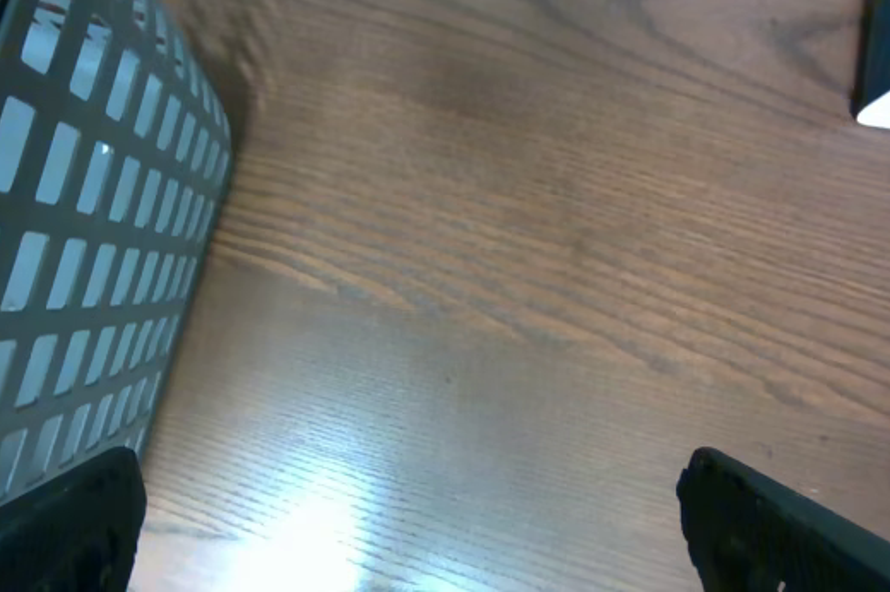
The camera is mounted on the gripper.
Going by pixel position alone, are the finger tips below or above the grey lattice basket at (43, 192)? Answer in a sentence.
The finger tips appear below the grey lattice basket at (43, 192) in the picture.
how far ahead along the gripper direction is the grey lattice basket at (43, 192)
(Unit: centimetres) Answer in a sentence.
I'd say 10.8 centimeters.
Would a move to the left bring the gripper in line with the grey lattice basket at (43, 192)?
Yep.
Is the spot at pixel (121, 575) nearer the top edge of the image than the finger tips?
Nope.
